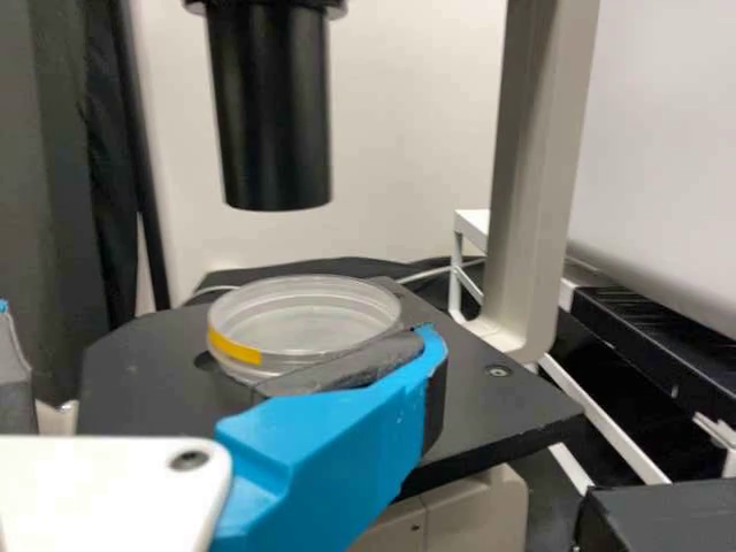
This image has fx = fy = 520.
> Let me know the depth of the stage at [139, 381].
The stage at [139, 381] appears at a camera distance of 21.8 cm.
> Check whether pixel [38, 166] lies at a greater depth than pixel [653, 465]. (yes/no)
yes
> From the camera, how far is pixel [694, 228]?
The depth at pixel [694, 228] is 28.3 cm.
